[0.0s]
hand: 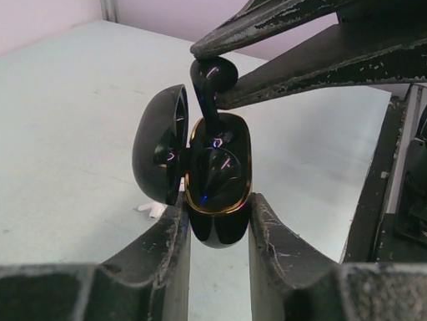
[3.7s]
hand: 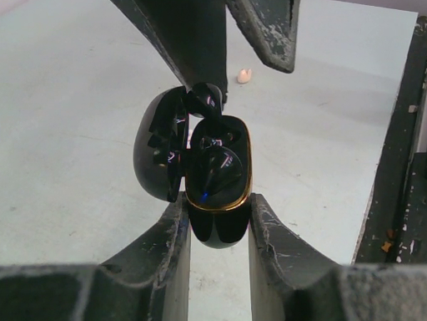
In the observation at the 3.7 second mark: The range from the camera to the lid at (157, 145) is 114 millimeters.
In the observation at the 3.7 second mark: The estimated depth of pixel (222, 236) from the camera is 121 millimeters.
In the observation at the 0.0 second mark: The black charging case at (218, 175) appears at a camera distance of 117 millimeters.
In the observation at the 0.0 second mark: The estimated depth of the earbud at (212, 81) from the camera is 131 millimeters.
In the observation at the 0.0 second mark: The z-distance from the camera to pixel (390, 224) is 395 millimeters.
